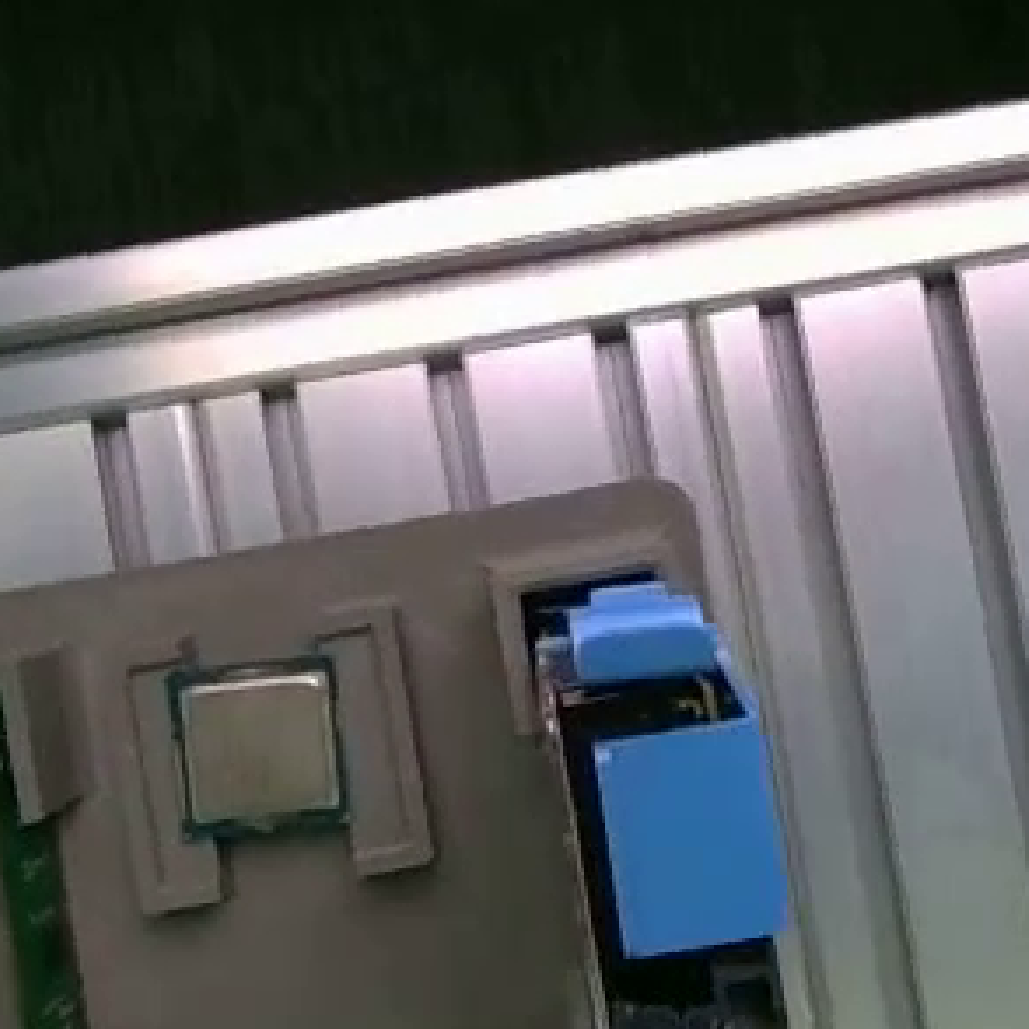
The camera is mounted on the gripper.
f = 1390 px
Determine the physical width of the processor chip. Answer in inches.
1.3
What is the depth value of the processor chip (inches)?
11.8
